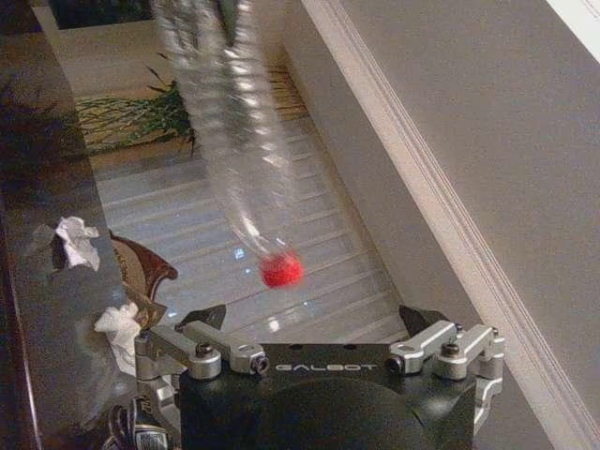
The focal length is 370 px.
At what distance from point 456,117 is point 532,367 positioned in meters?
1.389

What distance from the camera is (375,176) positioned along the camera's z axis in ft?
8.200

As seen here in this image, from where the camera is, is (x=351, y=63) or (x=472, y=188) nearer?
(x=472, y=188)

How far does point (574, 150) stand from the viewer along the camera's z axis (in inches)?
59.89

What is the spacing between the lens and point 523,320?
6.356ft

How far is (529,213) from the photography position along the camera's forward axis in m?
1.793

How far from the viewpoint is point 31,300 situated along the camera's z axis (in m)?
0.282

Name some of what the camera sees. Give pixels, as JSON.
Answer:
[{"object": "bottle", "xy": [235, 141]}]

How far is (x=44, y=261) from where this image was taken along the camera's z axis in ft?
1.094

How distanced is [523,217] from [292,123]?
2.103m

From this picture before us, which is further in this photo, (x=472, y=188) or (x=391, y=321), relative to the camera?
(x=391, y=321)

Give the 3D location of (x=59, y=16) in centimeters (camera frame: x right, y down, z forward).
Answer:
(-134.8, -120.5, 207.3)

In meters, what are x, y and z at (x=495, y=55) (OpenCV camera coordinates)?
(0.944, -0.813, 1.720)

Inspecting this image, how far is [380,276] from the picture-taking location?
2910 millimetres

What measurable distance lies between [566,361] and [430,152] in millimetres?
1338

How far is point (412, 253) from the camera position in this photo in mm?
2379

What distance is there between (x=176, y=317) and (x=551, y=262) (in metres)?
2.218

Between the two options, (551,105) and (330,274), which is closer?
(551,105)
